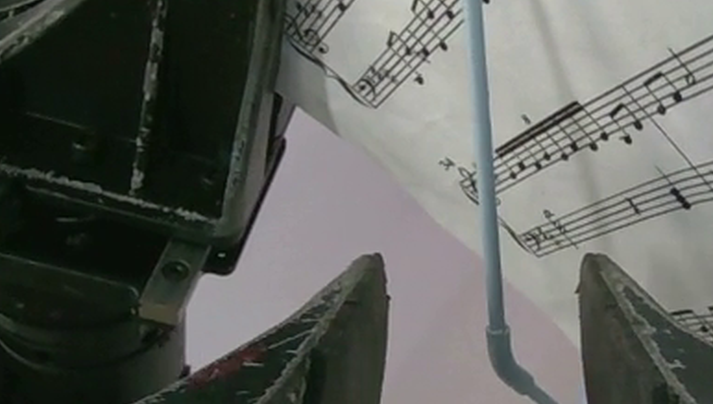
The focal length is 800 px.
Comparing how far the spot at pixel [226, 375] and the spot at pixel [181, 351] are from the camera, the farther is the spot at pixel [181, 351].
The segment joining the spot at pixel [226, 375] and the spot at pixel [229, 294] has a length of 60.3cm.
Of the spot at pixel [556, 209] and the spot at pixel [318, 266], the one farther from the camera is the spot at pixel [318, 266].
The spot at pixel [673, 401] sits 7.7cm from the camera.
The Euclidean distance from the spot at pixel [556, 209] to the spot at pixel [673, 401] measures 9.4cm.
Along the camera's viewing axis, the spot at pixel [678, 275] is 15.3cm out.
